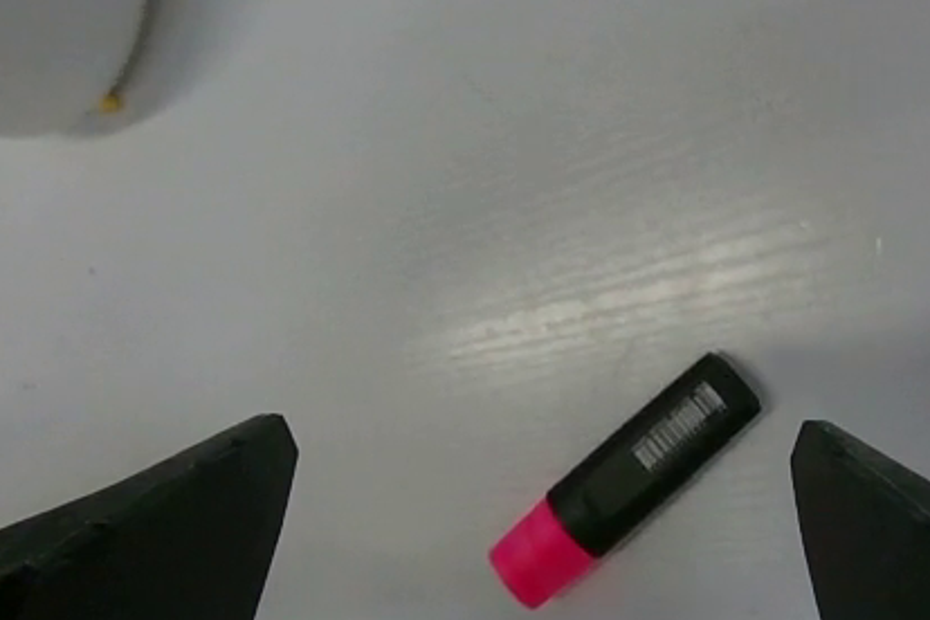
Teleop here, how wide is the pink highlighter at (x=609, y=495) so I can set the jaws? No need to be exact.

3 centimeters

